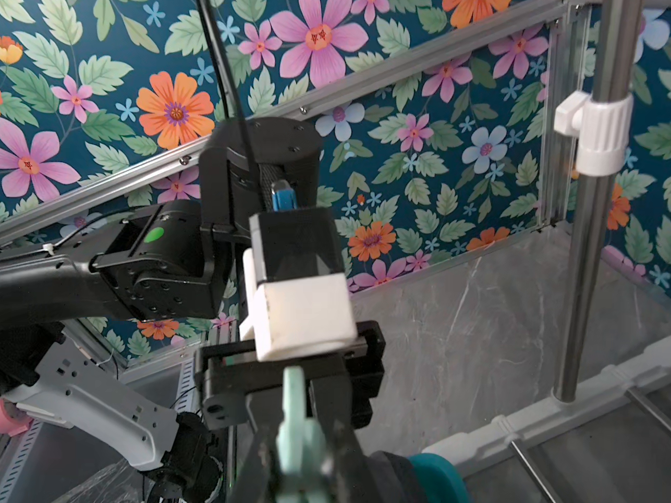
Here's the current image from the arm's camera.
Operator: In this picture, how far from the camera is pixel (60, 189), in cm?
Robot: ~56.9 centimeters.
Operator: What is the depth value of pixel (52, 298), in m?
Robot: ~0.247 meters.
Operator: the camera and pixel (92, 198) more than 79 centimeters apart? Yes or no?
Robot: No.
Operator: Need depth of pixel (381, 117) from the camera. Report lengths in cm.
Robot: ~62.0 centimeters.
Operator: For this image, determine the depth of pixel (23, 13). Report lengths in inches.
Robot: ~17.0 inches.
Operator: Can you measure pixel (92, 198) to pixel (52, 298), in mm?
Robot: ~393 millimeters.
